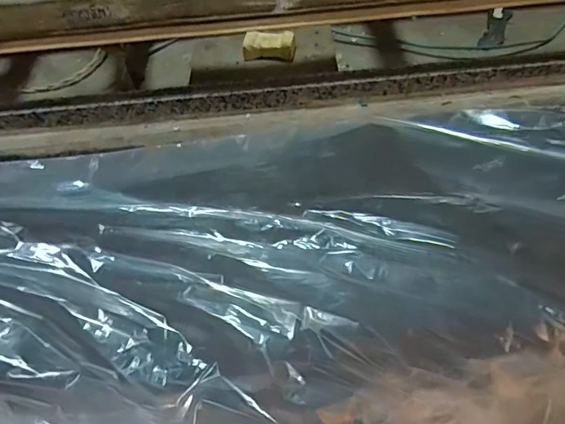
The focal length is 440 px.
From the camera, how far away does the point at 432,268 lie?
0.33 m

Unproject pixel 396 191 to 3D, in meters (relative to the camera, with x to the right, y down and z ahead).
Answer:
(0.090, -0.016, 0.349)

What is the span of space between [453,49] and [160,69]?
1.020ft

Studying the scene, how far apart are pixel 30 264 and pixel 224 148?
170 millimetres

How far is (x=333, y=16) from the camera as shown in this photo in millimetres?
360

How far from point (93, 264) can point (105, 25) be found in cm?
19.3

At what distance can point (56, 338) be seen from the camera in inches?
12.26

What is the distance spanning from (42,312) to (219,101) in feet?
0.77

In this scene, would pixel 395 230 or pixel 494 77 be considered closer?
pixel 395 230

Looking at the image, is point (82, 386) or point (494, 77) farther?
point (494, 77)

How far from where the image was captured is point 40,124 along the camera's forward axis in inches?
16.90

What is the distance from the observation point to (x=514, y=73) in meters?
0.41

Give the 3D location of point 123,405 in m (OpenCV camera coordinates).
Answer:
(-0.113, 0.137, 0.313)

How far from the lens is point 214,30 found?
0.37 meters

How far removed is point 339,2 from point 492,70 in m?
0.16

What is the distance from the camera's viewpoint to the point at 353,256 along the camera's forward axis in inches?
12.92

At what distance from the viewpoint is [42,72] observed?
48.8 cm

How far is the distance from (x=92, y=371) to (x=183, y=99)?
0.24 meters

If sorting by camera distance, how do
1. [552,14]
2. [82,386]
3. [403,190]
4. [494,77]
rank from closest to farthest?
1. [82,386]
2. [403,190]
3. [494,77]
4. [552,14]

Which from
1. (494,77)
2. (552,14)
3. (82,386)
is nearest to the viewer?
(82,386)

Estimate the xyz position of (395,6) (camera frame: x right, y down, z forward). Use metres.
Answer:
(0.091, -0.166, 0.355)

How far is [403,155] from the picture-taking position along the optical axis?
0.33 m

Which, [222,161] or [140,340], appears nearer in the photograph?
[140,340]
